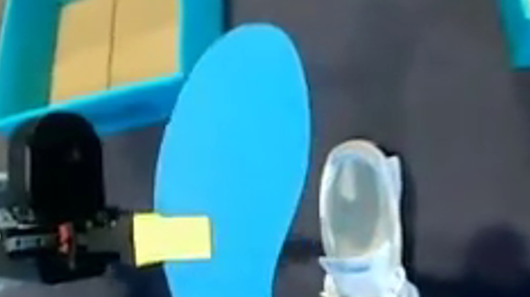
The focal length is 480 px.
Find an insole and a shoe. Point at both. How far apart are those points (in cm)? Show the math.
Insole: at (236, 236), depth ≈ 24.3 cm
Shoe: at (365, 259), depth ≈ 43.4 cm
Difference in the image plane ≈ 11.6 cm
Depth difference = 43.4 − 24.3 = 19.1 cm
Straight-line distance = √(difference in the image plane² + depth difference²) = √(11.6² + 19.1²) = 22.3 cm
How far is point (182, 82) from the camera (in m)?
0.578
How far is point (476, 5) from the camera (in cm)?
60.7
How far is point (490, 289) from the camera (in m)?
0.535
